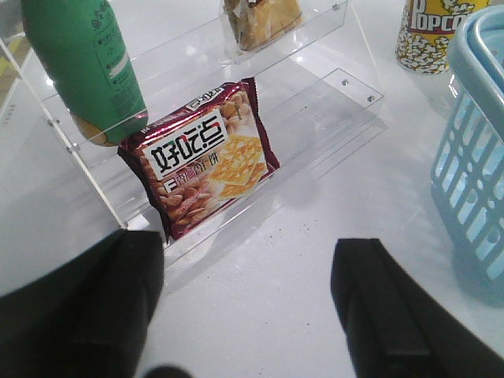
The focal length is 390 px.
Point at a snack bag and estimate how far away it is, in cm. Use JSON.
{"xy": [203, 157], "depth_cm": 36.3}
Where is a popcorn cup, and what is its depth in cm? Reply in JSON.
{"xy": [431, 21], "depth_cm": 49.3}
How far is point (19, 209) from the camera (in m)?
0.45
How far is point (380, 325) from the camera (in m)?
0.08
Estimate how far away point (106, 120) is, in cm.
33.5
